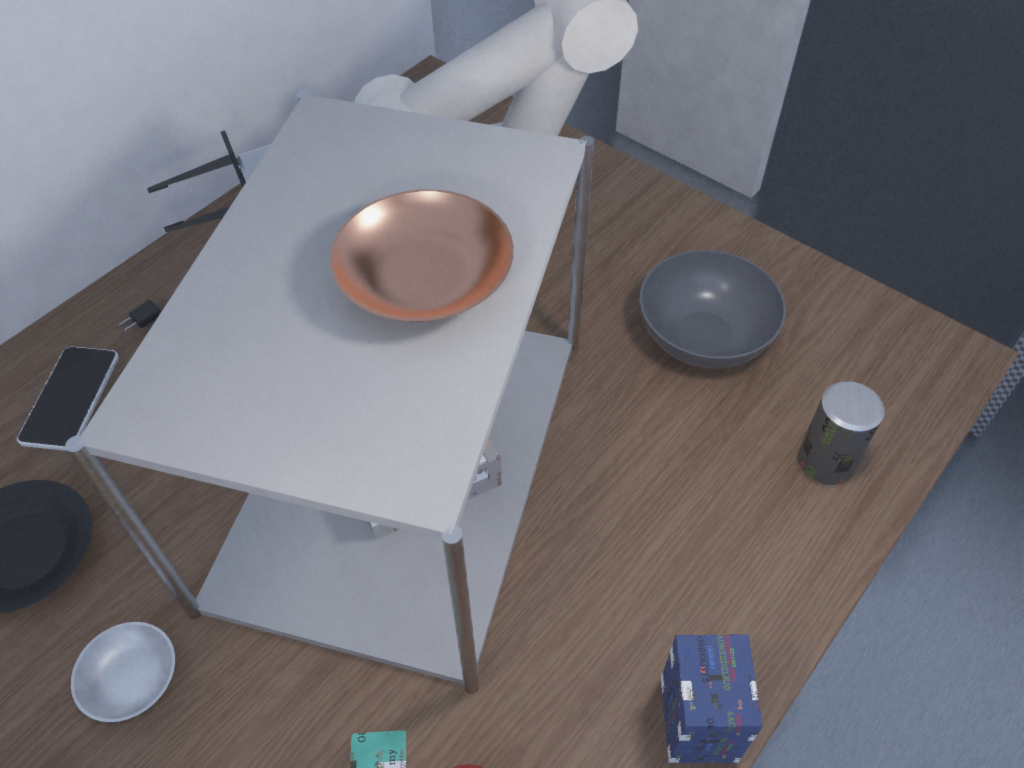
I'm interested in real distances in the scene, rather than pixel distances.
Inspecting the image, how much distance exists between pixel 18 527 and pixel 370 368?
55.5 cm

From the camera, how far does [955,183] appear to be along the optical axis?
7.800 ft

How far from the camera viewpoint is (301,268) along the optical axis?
0.844 meters

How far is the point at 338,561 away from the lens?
40.13 inches

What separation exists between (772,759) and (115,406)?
1245 mm

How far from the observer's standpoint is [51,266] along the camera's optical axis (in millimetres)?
1223

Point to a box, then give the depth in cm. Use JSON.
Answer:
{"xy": [710, 699], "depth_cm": 82.1}

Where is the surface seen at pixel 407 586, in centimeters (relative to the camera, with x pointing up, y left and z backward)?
(-21.8, 11.2, -100.1)

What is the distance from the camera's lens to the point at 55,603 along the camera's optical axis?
1.006 metres

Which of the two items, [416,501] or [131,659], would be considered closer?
[416,501]

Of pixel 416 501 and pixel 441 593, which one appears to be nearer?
pixel 416 501

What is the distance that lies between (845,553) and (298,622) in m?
0.601

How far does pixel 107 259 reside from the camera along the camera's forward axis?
1.288 metres

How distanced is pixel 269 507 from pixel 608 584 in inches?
15.45

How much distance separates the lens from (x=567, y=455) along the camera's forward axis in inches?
43.82

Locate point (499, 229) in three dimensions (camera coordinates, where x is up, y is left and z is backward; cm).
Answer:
(13.9, 1.1, -83.7)

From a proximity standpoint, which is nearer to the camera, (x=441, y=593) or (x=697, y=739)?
(x=697, y=739)

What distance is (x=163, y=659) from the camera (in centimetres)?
95.9
